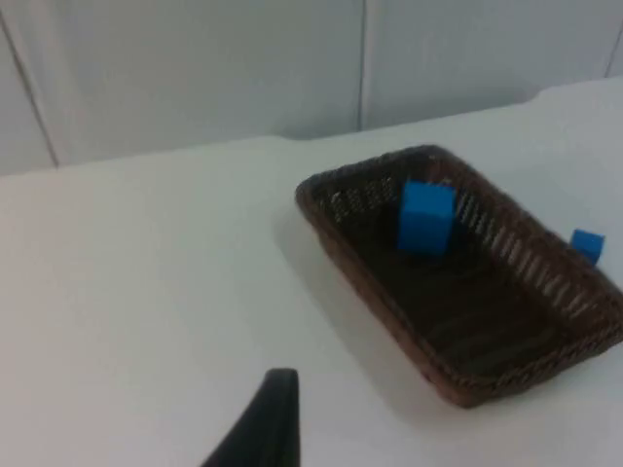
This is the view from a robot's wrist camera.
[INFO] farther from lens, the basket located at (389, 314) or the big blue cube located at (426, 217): the big blue cube
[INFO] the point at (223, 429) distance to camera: 19 inches
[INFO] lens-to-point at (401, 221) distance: 23 inches
